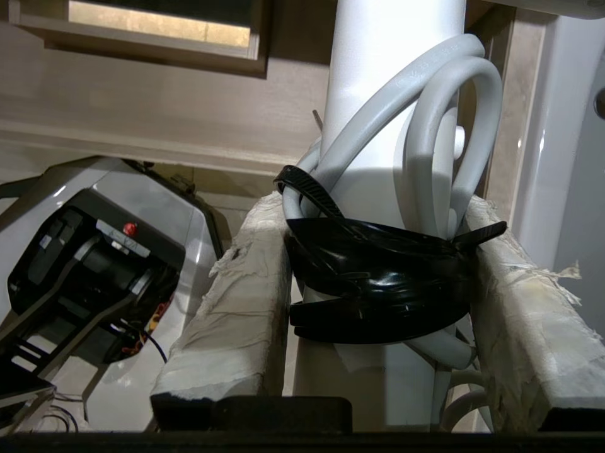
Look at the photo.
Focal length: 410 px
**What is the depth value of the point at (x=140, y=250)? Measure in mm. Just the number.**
930

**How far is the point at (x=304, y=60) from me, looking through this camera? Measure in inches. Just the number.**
33.6

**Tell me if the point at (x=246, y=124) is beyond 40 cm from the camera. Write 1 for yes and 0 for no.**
1

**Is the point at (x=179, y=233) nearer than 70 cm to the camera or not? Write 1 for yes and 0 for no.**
0

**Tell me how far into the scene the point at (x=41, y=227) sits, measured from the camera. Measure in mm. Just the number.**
921

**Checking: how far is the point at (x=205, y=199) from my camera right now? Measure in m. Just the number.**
1.137

